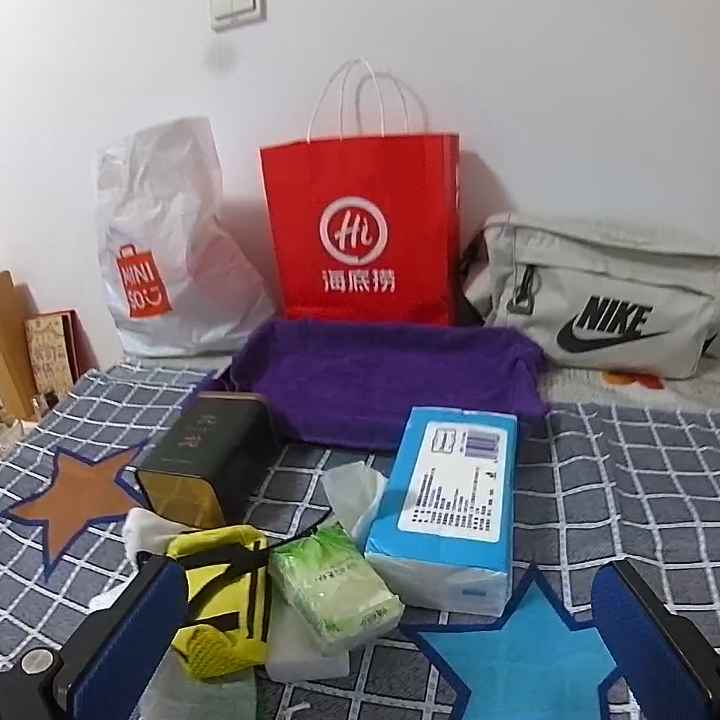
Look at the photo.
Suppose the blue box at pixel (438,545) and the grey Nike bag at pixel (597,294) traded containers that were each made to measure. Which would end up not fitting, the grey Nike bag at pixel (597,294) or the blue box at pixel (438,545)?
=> the grey Nike bag
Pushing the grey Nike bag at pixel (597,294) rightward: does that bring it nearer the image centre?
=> no
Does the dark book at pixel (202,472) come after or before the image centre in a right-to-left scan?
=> after
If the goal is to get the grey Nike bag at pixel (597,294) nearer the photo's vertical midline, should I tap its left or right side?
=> right
